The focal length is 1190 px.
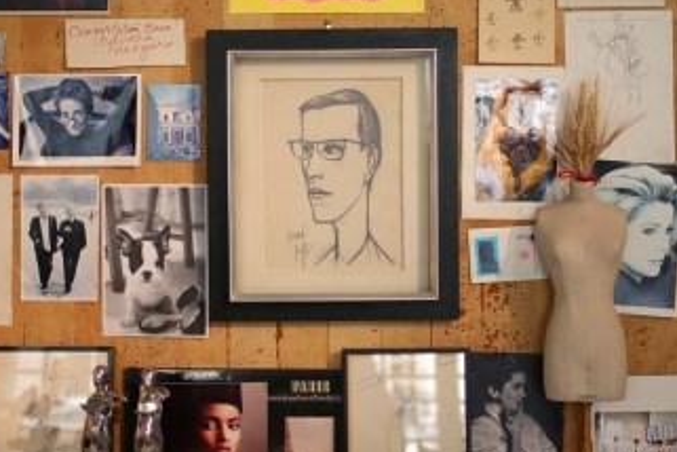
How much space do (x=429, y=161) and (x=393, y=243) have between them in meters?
0.18

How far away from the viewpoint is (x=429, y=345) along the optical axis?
2408 mm

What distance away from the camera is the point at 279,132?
7.80 feet

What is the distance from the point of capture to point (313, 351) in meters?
2.42

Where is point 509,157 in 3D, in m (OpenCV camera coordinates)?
(0.34, -0.14, 2.37)

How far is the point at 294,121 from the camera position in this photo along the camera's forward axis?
7.81 ft

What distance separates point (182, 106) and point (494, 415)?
874 mm

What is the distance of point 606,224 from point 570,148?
0.16m

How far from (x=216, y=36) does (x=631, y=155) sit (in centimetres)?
86

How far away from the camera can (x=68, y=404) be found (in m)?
2.42

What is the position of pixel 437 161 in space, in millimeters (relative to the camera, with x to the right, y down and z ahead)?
(196, -127, 2347)

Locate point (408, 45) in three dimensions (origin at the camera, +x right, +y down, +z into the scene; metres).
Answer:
(0.14, -0.36, 2.33)

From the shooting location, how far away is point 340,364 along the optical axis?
95.0 inches

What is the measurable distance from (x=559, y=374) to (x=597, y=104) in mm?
537

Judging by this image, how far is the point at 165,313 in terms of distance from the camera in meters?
2.42

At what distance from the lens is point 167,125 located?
2.40 meters

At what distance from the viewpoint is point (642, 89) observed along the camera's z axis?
236 cm

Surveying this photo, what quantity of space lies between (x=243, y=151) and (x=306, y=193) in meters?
0.15
